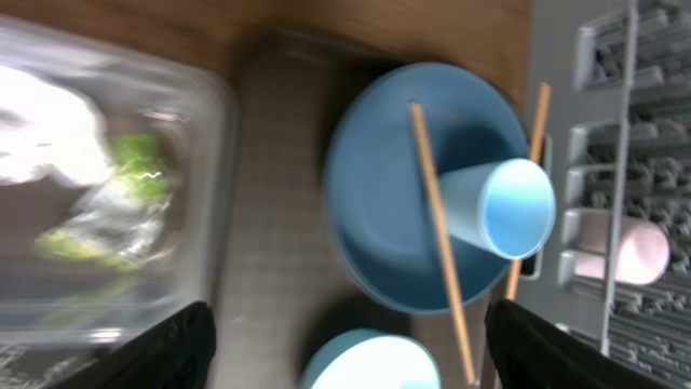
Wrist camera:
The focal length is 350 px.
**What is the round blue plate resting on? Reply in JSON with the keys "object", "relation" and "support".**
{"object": "round blue plate", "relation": "on", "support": "dark tray"}

**Measure point [253, 320] to the green-and-white wrapper at [136, 177], straight line. (in millimeters) Just the number.**
139

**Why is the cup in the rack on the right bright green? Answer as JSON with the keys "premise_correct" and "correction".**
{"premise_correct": false, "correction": "The cup in the rack is pink, not bright green."}

**Point [209, 208] is how far from the camera, in millimeters? Just the number.**
262

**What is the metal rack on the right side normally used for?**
It is normally used for holding dishes while they drain and dry.

**Depth reading at point [417, 364], in millimeters? Just the number.**
297

**Measure point [398, 148] to point [77, 318], straight line. (in millimeters) Just the number.**
273

